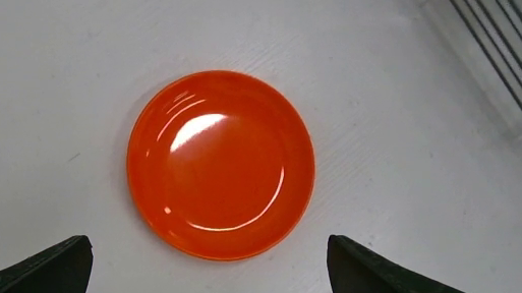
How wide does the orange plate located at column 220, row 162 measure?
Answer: approximately 15.0 cm
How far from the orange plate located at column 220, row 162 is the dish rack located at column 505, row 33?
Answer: approximately 32.2 cm
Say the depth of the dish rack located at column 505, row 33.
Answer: approximately 39.2 cm
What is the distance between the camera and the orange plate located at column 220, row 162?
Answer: approximately 32.2 cm
